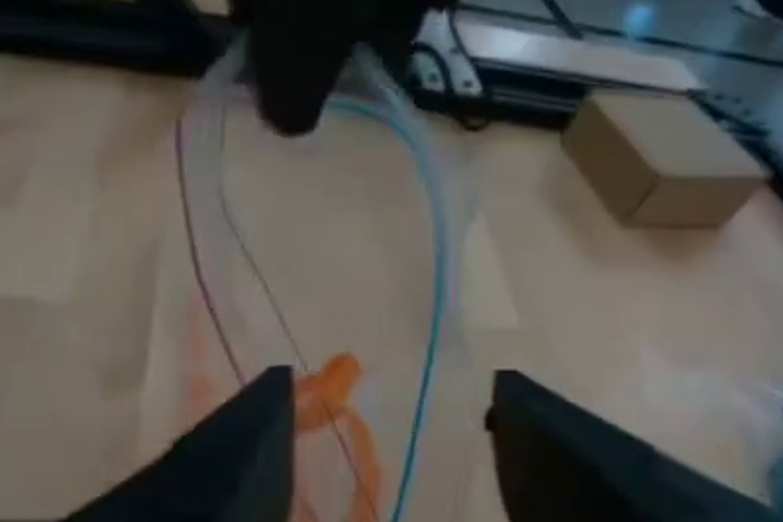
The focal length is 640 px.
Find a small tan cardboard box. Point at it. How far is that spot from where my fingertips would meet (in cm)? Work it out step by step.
Where the fingertips would meet: at (388, 395), depth ≈ 10.9 cm
Small tan cardboard box: at (670, 173), depth ≈ 44.9 cm
Forward = object depth - fingertip depth = 44.9 - 10.9 = 34.0 cm
Right of the fingertips ≈ 23.4 cm
Down from the fingertips ≈ -9.9 cm
Total distance = √(forward² + right² + down²) = √(34.0² + 23.4² + (-9.9)²) = 42.4 cm
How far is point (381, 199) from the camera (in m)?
0.441
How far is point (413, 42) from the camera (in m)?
0.522
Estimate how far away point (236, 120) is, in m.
0.467
